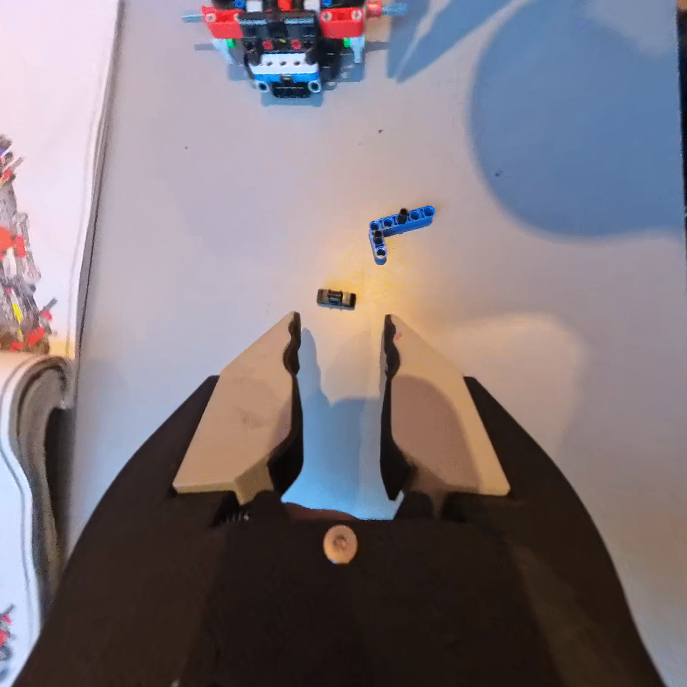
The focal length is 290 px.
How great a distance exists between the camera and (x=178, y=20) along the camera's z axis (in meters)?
0.188

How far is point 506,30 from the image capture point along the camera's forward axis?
0.172m

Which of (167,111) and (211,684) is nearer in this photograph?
(211,684)

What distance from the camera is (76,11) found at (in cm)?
19.0

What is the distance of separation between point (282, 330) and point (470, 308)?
116 mm

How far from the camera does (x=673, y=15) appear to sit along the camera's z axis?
6.50 inches

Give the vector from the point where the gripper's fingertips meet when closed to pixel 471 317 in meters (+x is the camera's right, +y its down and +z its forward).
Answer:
(0.077, -0.001, 0.020)

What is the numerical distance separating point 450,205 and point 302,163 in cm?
9.6

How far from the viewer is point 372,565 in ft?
0.155

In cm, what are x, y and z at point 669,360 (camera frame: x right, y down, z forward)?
(18.4, 0.9, 16.3)

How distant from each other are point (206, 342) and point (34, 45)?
232 millimetres

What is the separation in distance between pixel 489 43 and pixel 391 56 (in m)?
0.058

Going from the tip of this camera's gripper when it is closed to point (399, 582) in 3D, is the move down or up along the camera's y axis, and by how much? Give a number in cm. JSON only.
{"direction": "down", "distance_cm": 5.3}

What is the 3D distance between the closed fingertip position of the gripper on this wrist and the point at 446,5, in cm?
20.2

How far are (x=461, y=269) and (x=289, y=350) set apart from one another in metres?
0.123

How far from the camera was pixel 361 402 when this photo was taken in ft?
0.580

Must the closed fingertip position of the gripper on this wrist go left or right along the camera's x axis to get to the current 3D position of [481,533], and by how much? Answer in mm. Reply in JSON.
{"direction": "right", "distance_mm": 26}

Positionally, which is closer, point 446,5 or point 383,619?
point 383,619

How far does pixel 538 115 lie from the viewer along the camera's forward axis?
0.170 m

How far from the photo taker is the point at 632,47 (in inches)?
6.56

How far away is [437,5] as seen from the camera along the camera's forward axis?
0.176 meters

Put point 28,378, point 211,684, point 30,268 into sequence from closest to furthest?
point 211,684 < point 28,378 < point 30,268

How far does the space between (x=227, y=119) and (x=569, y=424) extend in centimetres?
28.1

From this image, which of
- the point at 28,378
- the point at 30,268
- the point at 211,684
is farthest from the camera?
the point at 30,268

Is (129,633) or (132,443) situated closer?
(129,633)

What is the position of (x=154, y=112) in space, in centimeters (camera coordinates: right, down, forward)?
(-12.4, -15.2, 18.9)

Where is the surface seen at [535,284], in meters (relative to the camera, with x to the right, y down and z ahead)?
(0.113, -0.035, 0.169)
